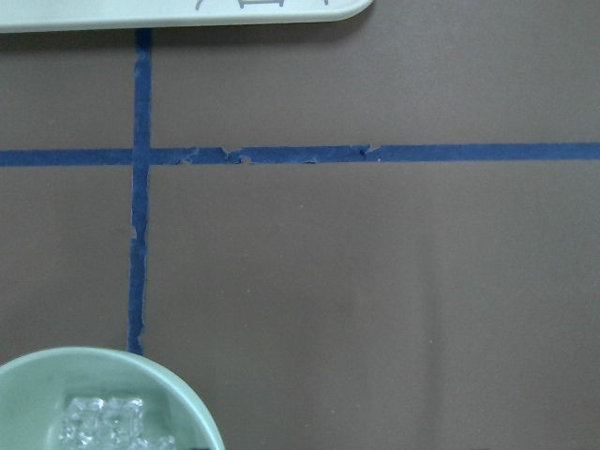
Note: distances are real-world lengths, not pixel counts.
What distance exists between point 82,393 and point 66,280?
63 mm

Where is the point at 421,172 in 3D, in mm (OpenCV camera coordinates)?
(69, -29, 249)

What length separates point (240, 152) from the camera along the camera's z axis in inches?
9.95

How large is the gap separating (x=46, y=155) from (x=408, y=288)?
0.737ft

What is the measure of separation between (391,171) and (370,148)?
1.8 centimetres

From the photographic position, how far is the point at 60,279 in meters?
0.249

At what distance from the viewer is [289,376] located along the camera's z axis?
0.240 meters

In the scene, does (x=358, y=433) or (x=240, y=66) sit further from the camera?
(x=240, y=66)

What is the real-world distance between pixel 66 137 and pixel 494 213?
0.253 meters

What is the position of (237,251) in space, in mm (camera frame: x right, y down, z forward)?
(-36, 16, 247)

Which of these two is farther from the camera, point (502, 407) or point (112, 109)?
point (112, 109)

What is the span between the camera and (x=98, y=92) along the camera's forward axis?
0.259 metres

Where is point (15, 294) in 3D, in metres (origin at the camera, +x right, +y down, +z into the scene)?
(-0.165, 0.041, 0.249)

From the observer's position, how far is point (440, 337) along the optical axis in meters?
0.240

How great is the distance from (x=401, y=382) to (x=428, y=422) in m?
0.025

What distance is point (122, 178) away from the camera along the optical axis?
25.3 cm

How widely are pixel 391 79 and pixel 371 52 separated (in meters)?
0.020

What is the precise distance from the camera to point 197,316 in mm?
244

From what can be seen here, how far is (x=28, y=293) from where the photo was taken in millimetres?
249

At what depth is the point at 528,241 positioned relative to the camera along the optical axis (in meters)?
0.243
